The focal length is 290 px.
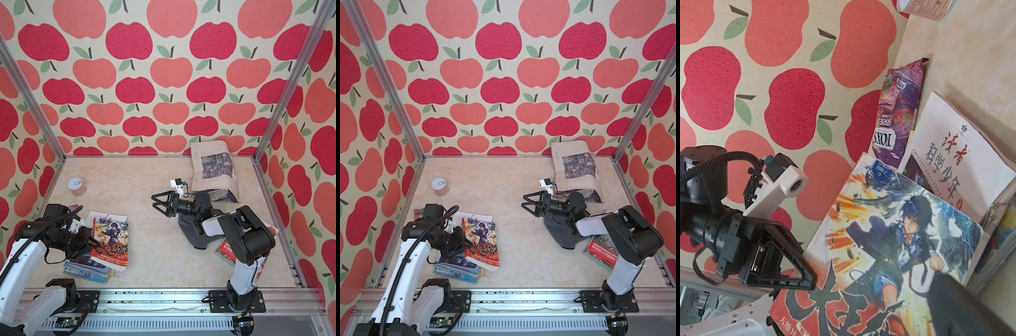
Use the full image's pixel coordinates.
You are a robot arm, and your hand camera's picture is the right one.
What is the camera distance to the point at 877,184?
0.310 meters

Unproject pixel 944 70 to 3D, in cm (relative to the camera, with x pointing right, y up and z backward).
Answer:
(12.8, 12.8, -43.1)

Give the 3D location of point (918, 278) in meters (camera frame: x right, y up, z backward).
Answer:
(0.058, -0.089, -0.295)

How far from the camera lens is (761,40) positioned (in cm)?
60.9

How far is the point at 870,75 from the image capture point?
2.227 ft

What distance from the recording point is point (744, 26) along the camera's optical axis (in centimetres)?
59.1

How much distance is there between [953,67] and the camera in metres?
0.408

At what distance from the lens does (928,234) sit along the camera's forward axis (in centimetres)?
29.7

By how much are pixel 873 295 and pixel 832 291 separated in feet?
0.128

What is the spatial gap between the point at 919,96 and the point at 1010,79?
17.5 cm

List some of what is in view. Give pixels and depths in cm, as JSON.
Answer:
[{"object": "snack pouch", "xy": [896, 116], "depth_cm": 49.2}, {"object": "cover", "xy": [887, 271], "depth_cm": 30.1}, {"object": "white magazine", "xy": [960, 158], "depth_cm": 32.8}]

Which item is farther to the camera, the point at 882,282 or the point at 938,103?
the point at 938,103

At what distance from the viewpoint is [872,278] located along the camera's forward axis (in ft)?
0.991

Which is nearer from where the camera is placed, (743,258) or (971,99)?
(743,258)

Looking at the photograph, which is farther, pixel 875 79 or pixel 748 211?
pixel 875 79

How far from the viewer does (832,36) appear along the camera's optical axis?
63.5 cm

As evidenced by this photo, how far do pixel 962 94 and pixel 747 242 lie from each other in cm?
29.6

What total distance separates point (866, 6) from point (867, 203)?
0.479 metres
